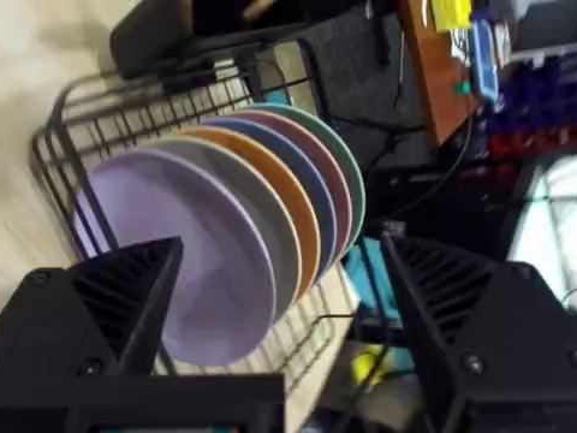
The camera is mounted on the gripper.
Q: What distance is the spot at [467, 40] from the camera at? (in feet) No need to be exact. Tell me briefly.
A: About 6 feet.
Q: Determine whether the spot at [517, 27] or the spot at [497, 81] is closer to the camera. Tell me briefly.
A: The spot at [497, 81] is the nearer one.
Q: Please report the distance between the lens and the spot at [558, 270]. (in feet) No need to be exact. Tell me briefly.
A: Maybe 9 feet.
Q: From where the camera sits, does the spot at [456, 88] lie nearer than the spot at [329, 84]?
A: yes
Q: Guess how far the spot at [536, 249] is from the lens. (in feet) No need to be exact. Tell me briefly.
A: About 8 feet from the camera.
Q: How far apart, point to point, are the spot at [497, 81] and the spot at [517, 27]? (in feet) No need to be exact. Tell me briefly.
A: It's about 3 feet.
